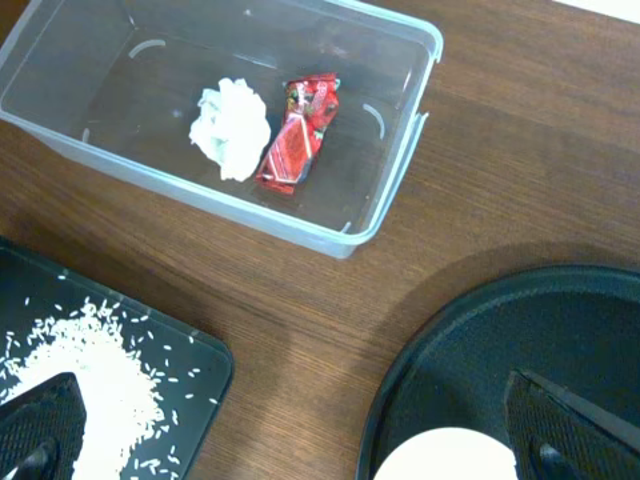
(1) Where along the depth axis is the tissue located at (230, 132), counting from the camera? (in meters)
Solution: 0.375 meters
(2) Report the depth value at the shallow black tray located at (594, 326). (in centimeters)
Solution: 35.3 centimeters
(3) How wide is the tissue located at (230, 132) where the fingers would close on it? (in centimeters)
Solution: 6.8 centimeters
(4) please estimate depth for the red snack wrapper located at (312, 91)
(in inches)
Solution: 15.6 inches
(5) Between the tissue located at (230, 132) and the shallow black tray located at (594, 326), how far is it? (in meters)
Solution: 0.344 meters
